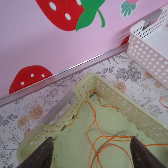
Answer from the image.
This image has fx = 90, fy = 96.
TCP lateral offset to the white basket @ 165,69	right 19.0 cm
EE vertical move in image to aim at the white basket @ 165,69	up
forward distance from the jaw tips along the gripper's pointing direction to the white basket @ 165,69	16.9 cm
